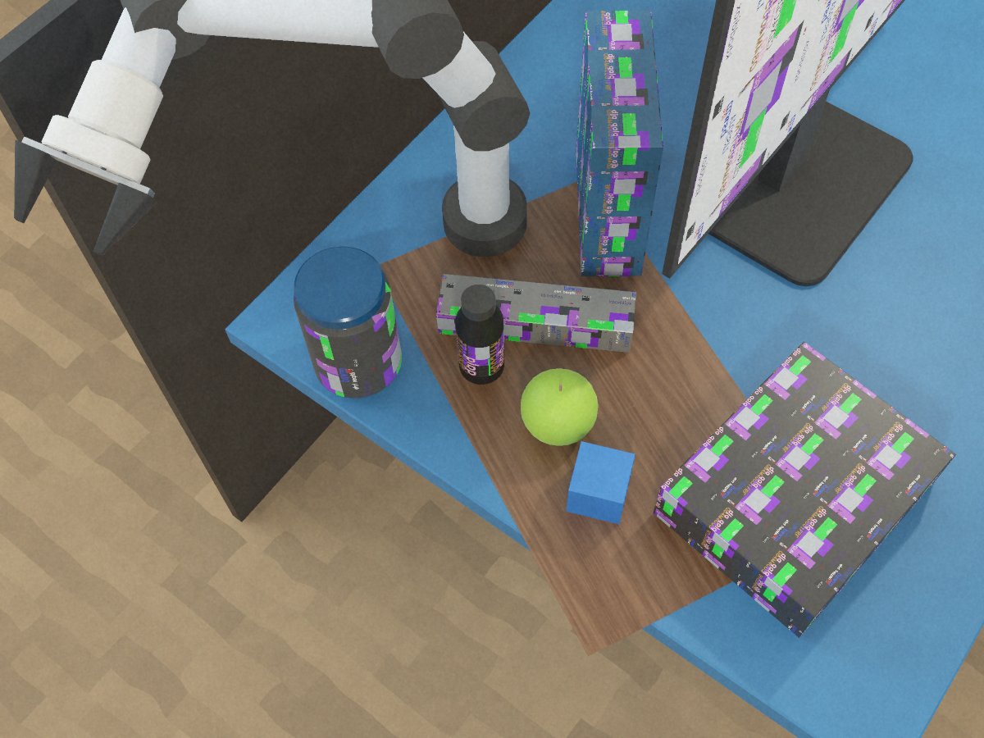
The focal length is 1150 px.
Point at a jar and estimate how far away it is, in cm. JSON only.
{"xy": [348, 321], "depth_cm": 96.9}
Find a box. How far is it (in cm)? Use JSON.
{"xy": [800, 486], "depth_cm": 97.0}
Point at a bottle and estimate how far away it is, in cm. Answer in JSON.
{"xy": [480, 335], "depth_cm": 101.6}
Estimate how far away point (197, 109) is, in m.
1.216
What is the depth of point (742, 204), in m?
1.176
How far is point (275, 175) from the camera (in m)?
1.403
